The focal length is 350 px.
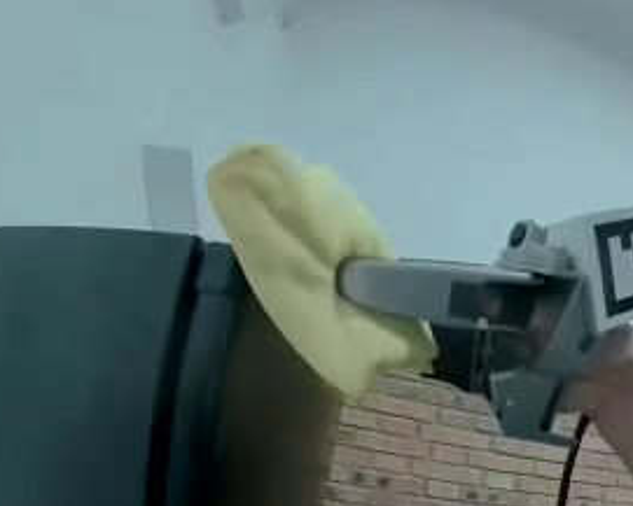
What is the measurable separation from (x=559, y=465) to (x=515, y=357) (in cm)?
108.4

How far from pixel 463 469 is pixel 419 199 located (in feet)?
2.775

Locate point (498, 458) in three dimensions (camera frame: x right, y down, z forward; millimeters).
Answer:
(538, 616, 850)

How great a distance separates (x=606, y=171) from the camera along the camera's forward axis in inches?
41.52

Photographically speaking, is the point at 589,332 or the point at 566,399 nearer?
the point at 589,332

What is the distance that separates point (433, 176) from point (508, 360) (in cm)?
98.3

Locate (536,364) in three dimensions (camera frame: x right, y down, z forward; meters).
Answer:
(0.113, 0.053, 0.153)

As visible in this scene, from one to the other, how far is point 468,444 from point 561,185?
93.0cm

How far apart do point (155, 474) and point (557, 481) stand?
119.7 cm

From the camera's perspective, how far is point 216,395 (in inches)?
7.62

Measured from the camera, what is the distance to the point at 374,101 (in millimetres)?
1216

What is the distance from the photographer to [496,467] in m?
0.839

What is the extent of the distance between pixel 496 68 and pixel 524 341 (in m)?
1.427

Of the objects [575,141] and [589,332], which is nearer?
[589,332]

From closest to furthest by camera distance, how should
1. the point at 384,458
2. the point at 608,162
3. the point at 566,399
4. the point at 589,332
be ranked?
the point at 589,332, the point at 566,399, the point at 384,458, the point at 608,162

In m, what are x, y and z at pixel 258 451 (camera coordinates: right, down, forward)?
(-0.050, 0.135, 0.234)

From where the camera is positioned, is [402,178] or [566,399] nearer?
[566,399]

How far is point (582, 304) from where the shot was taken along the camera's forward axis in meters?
0.147

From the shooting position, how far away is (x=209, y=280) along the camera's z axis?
21.3cm

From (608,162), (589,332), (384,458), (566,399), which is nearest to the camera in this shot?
(589,332)

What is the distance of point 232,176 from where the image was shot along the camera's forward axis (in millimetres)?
191

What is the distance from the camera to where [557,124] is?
114.1 centimetres

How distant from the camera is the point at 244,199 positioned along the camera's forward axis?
0.189 meters
